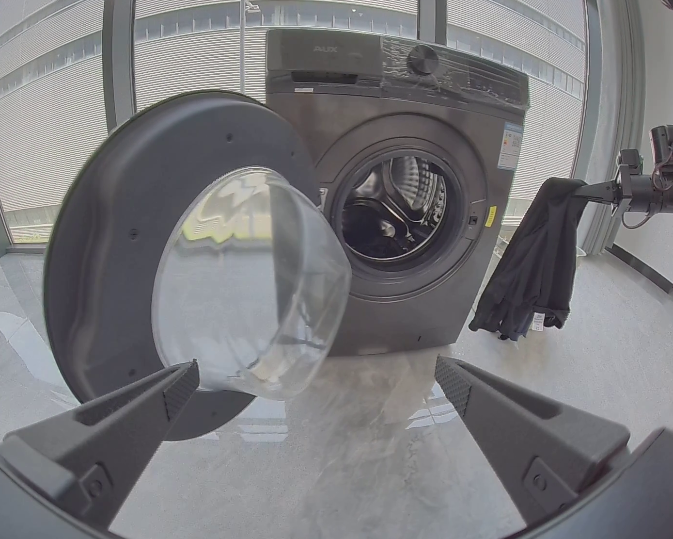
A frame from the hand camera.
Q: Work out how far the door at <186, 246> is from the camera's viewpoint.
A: 195mm.
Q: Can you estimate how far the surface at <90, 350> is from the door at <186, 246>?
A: 115mm.
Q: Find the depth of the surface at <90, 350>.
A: 131mm.
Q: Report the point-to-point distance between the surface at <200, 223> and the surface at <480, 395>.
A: 227mm.
